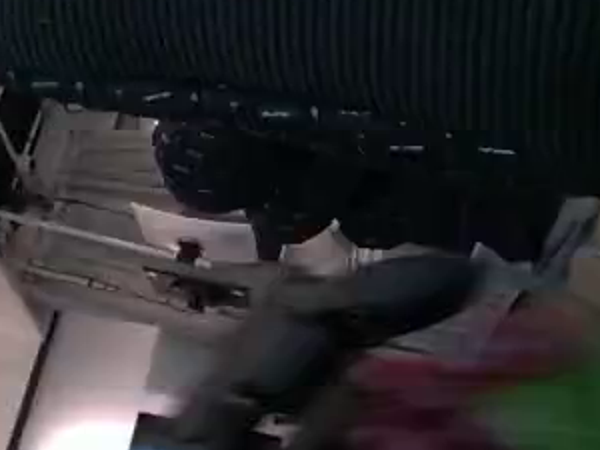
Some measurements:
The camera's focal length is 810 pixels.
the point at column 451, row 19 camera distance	4 in
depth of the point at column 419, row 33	4 in
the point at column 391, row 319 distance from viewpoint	8 in
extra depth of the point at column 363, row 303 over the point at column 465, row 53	4 in
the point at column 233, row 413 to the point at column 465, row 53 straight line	4 in
